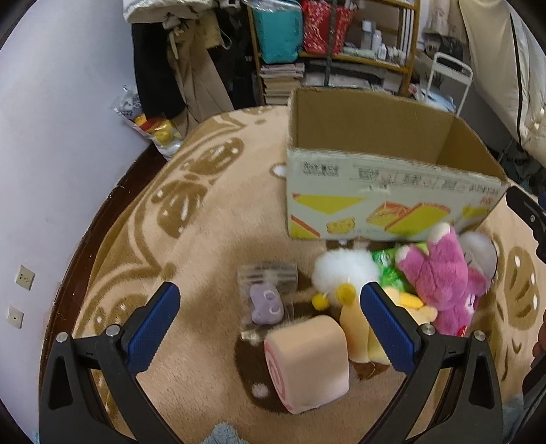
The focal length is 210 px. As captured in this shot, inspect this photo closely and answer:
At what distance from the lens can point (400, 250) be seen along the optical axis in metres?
0.173

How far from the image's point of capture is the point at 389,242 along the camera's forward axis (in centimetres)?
21.9

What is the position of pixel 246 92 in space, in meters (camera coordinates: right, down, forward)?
(-0.128, -0.642, 0.922)

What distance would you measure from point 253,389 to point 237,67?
1.148m

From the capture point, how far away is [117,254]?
0.842ft

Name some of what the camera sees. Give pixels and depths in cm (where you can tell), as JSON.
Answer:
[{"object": "yellow plush", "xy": [364, 333], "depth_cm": 13.6}, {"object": "clear bag", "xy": [267, 301]}, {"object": "pink plush", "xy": [444, 277], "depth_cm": 12.4}, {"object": "white fluffy toy", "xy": [343, 270], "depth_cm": 16.3}, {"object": "pink roll cushion", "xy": [308, 361], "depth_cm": 12.0}]

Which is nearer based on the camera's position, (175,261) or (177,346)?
(177,346)

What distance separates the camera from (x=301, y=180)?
156 millimetres

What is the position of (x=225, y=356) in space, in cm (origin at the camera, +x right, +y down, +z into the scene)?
(-4.6, 13.0, 17.4)

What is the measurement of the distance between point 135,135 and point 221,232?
3.363ft

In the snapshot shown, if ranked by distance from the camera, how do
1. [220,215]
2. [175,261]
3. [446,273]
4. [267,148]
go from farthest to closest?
[267,148] → [220,215] → [175,261] → [446,273]

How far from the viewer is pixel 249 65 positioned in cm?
81.7

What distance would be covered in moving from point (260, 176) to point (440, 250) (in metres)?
0.233

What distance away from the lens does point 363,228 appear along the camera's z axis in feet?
0.654

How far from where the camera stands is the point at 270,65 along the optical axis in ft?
2.457

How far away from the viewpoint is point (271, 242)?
231mm

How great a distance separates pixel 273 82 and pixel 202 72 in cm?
31.8

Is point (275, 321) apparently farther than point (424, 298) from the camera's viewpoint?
Yes
